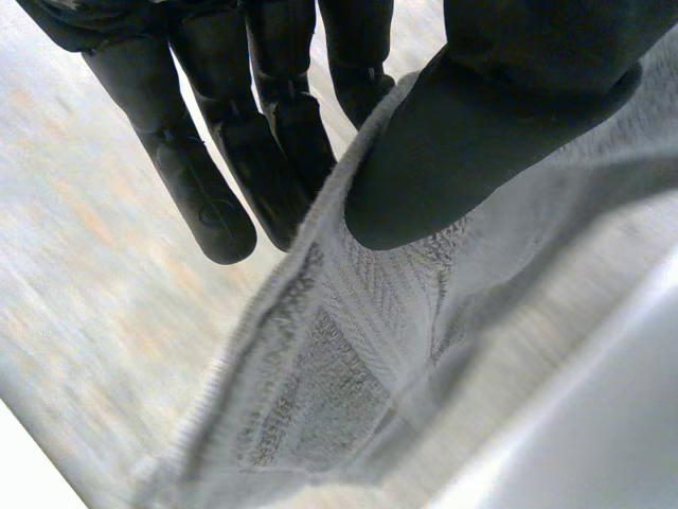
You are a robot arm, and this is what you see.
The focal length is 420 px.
- depth at point x=635, y=490: 14.6 in
- distance from camera to point x=607, y=362: 21.9 in
- point x=93, y=423 camera distance: 23.5 in
- point x=95, y=414 z-depth: 23.6 in
